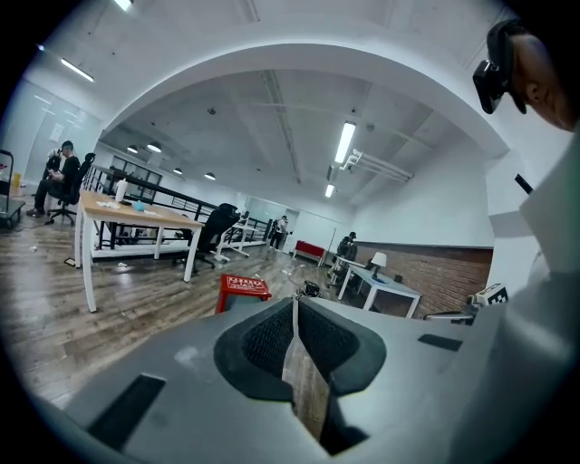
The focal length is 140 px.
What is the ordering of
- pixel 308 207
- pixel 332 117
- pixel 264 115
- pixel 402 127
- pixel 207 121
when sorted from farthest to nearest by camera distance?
pixel 308 207
pixel 207 121
pixel 264 115
pixel 332 117
pixel 402 127

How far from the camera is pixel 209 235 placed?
1.745 metres

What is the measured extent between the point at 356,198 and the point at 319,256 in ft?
9.413

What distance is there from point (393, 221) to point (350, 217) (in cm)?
307.3

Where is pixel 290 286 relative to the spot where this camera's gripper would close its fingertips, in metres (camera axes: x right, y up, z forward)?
(-0.056, -1.017, 2.436)

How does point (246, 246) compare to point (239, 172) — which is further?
point (239, 172)

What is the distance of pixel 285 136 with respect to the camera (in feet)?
10.586

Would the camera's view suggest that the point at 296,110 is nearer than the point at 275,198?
Yes

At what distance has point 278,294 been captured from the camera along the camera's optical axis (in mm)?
2081

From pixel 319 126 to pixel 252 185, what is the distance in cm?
401.1

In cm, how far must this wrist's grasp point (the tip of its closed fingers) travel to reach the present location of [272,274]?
295.2

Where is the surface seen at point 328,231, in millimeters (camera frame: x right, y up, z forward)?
(1514, 2, 5732)

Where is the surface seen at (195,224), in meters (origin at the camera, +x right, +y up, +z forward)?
(-1.077, 0.081, 1.330)

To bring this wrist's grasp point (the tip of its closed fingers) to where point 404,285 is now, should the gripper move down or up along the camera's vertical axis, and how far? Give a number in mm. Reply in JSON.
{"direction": "down", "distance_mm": 818}

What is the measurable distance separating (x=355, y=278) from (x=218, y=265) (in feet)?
9.671

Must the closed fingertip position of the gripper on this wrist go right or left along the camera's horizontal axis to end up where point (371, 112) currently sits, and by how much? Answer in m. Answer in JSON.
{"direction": "right", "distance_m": 1.354}

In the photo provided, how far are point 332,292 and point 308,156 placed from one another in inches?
155.84

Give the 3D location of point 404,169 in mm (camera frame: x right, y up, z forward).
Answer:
(2489, 1379, 2411)

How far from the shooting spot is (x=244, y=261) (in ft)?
9.967

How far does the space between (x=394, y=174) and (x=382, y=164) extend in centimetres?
36.3

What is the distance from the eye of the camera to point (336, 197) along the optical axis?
5760mm

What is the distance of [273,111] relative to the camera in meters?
2.482

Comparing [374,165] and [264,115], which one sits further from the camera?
[264,115]

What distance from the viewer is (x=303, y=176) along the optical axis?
554.5 cm

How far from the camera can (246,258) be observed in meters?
3.289

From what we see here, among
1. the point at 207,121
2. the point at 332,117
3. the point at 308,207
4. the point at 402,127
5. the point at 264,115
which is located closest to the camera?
the point at 402,127

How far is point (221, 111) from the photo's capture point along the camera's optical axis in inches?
104.01
